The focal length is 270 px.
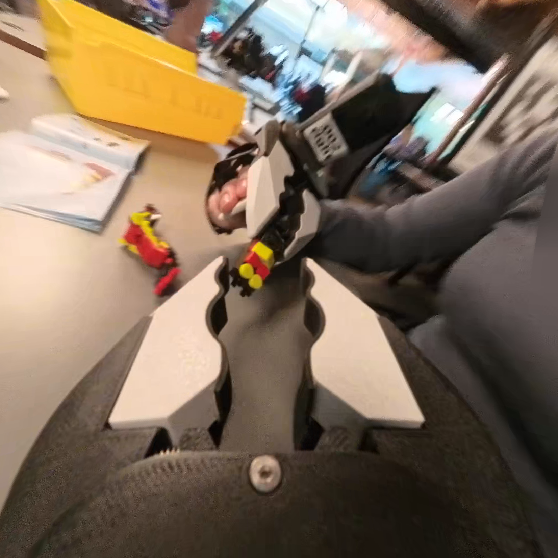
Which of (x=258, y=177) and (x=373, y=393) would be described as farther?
(x=258, y=177)

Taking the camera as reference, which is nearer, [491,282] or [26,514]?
[26,514]

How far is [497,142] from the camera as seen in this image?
27.62 inches

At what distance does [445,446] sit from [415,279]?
2.205m

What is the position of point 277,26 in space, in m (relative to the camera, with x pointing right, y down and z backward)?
(-0.033, -4.422, -4.963)

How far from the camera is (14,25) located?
0.560 meters

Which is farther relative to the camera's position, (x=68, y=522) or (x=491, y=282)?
(x=491, y=282)

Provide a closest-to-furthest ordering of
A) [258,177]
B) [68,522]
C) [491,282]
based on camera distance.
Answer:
[68,522]
[258,177]
[491,282]

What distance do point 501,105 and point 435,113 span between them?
5.723 meters

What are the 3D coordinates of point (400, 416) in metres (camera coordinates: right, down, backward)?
(0.028, 0.032, -0.064)

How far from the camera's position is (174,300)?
0.326 feet

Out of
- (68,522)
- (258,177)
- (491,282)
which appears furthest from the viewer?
(491,282)

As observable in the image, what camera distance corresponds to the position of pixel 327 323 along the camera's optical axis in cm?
9.2

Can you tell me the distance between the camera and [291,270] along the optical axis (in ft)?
1.095

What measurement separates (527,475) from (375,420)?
307 mm

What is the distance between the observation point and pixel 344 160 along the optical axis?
3.807 feet

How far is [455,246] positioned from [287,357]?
0.302 metres

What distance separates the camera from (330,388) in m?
0.069

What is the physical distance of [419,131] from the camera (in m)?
5.012

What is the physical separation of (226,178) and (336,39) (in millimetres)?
6615

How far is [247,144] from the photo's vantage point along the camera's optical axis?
0.261m

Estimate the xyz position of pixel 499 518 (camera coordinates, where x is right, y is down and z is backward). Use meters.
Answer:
(0.039, 0.042, -0.048)

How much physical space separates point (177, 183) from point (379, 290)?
0.432 metres
